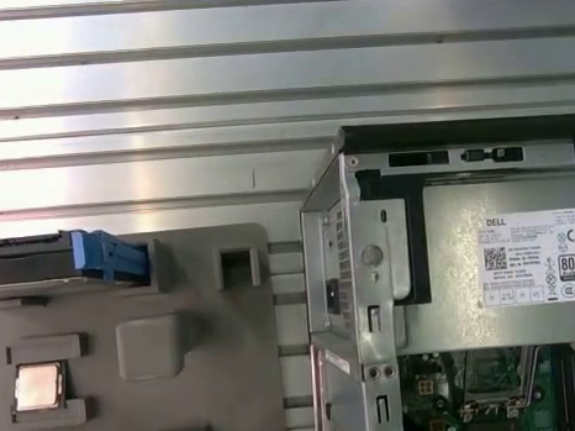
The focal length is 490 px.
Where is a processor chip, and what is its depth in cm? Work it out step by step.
Pixel: (40, 380)
Endpoints: (15, 386), (61, 386)
Size in the image = 61 - 15 = 46 px
Physical size ≈ 3.4 cm
Distance = focal length · physical size / size in the image = 490 · 3.4 / 46 = 36.2 cm
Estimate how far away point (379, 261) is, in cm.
20.9
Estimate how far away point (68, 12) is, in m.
0.385
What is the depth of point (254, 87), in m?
0.386
